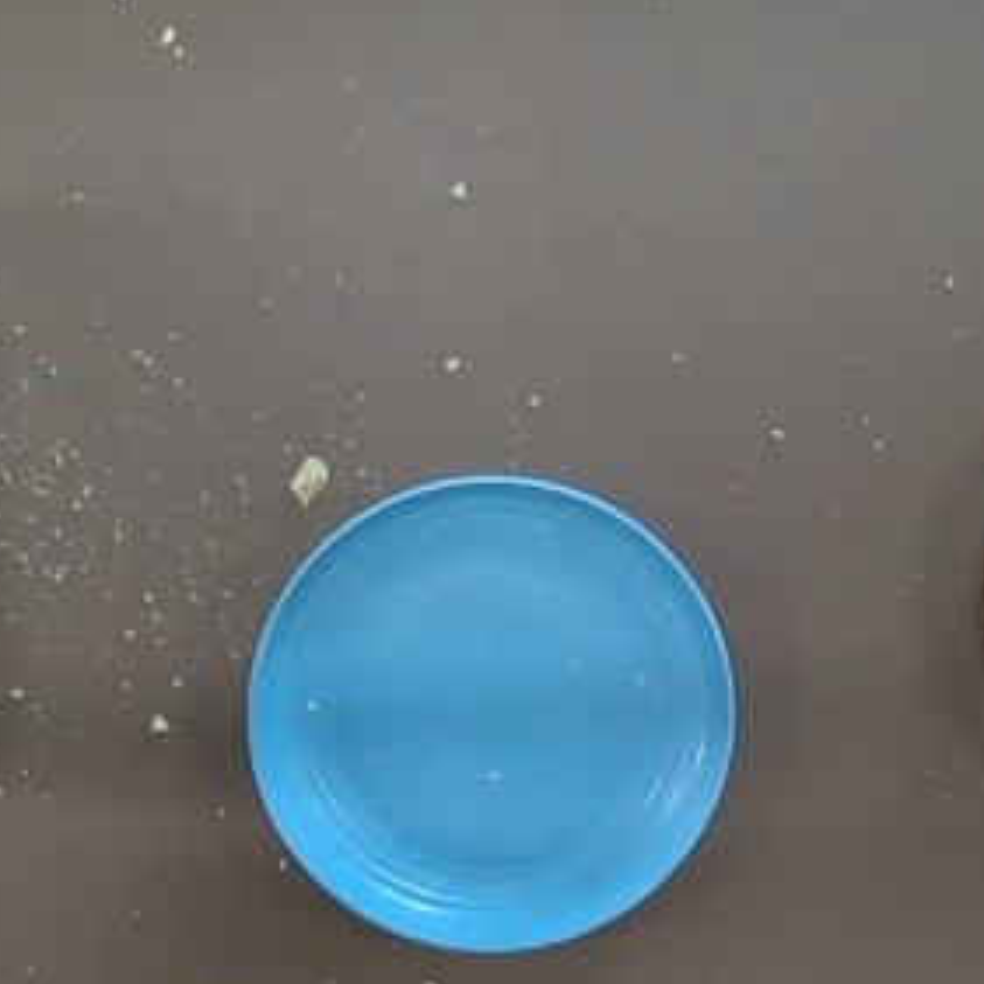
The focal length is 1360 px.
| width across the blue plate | 19.6 cm. |
